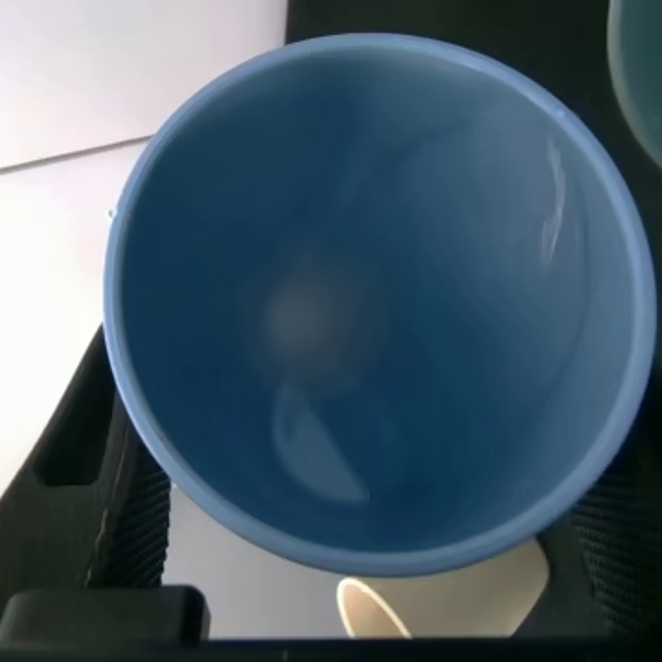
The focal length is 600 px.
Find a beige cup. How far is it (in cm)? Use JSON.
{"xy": [447, 604], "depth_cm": 30.4}
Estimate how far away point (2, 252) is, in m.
0.406
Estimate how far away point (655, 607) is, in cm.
7.5
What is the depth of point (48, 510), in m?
0.075
